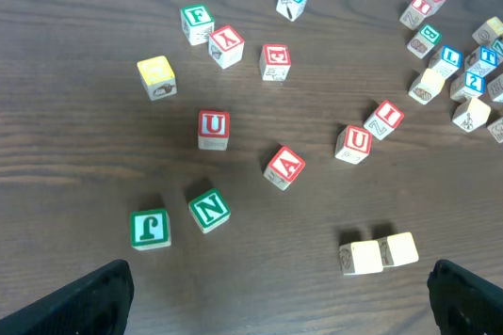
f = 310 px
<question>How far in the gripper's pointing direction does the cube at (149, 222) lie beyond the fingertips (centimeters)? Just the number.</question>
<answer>15</answer>
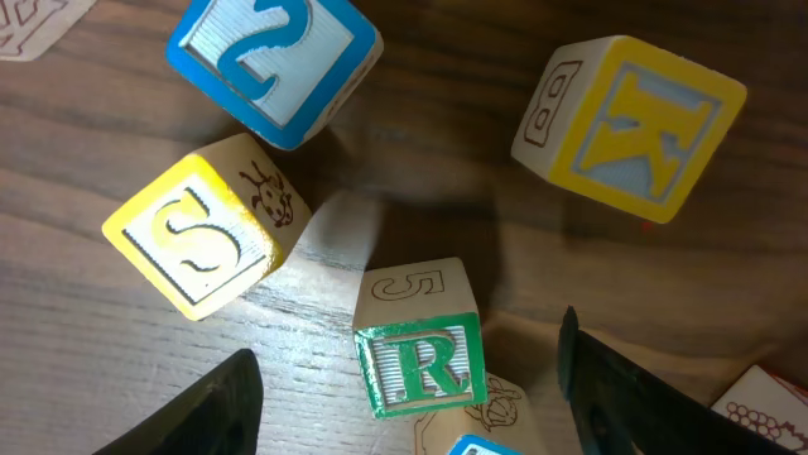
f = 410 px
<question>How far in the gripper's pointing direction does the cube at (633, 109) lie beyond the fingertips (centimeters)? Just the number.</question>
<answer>1</answer>
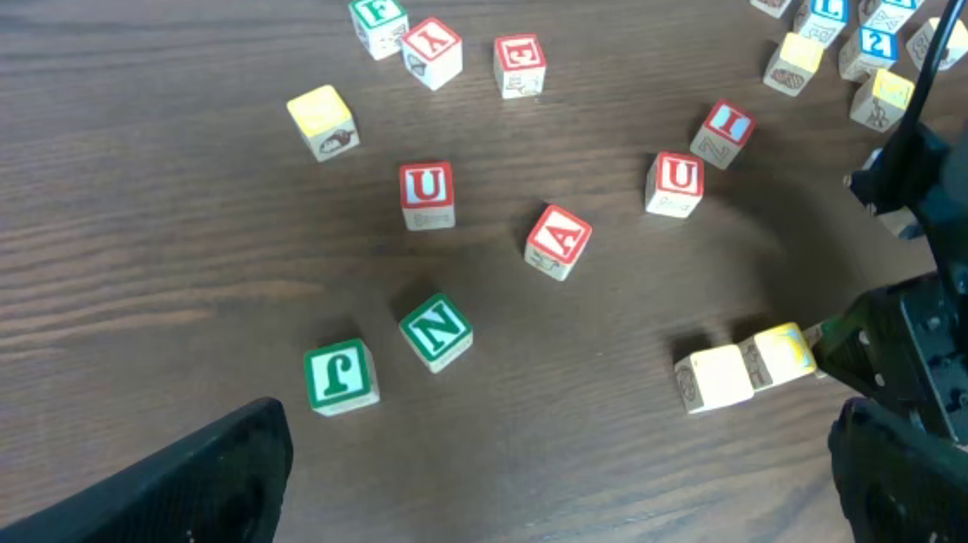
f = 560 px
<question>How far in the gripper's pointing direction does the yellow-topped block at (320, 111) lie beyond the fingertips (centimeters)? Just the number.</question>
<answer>27</answer>
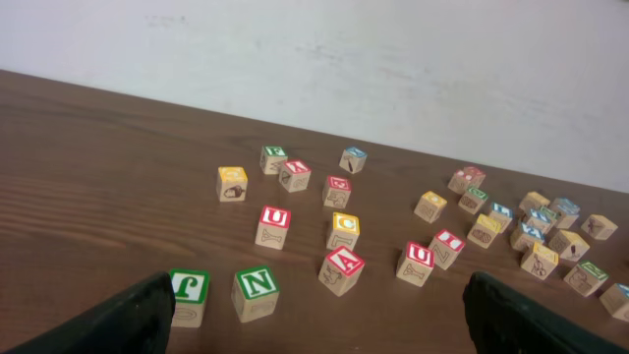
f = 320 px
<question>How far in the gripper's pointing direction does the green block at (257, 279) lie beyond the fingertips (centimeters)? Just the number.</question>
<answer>13</answer>
